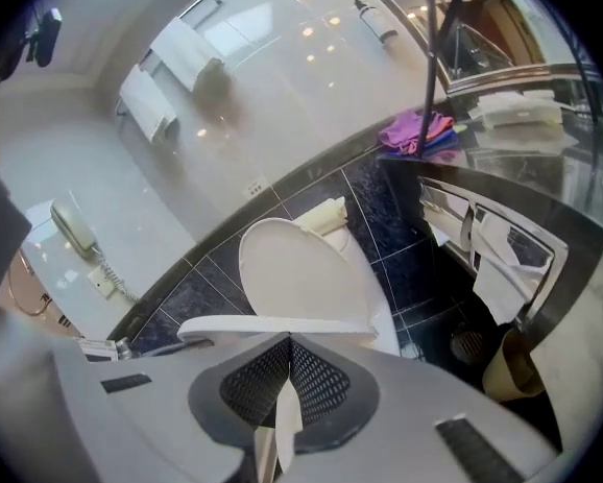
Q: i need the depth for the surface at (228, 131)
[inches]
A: 17.1 inches
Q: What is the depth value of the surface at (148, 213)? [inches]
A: 19.0 inches
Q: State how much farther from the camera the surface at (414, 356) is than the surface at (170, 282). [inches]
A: 2.8 inches
